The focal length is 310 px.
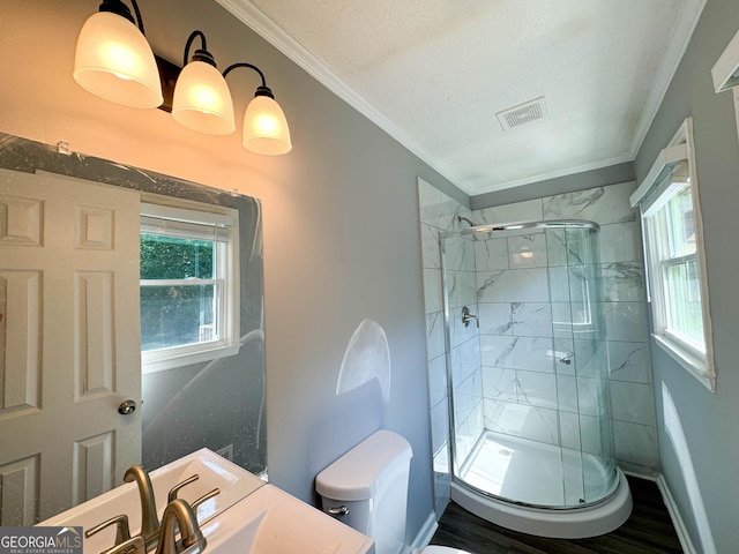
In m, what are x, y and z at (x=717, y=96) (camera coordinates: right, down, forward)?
(1.18, -0.61, 1.03)

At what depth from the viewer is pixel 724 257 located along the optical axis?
42.2 inches

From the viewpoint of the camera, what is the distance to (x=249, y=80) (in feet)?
3.44

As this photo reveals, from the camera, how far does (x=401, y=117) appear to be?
175 centimetres

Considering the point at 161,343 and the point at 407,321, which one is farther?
the point at 407,321

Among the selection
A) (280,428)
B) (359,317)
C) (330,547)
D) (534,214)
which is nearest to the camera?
(330,547)

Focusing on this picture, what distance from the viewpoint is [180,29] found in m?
0.87

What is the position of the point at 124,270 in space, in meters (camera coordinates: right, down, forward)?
(-0.59, -0.02, 0.74)

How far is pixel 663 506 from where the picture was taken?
2043mm

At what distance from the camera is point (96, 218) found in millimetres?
703

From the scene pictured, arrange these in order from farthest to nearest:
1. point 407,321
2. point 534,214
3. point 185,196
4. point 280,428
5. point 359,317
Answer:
point 534,214
point 407,321
point 359,317
point 280,428
point 185,196

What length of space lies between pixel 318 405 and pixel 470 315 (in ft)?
6.16

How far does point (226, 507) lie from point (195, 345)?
42cm

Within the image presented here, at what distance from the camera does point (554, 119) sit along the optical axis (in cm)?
184

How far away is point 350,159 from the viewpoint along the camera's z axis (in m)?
1.49

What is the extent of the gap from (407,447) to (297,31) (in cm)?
179

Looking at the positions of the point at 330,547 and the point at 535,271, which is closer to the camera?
the point at 330,547

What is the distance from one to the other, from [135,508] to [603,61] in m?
2.30

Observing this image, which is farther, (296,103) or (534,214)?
(534,214)

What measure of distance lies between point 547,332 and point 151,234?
110 inches

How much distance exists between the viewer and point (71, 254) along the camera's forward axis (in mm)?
661

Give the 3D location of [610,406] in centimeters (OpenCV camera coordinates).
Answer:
(189, 102, 240)

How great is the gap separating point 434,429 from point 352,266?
135 cm
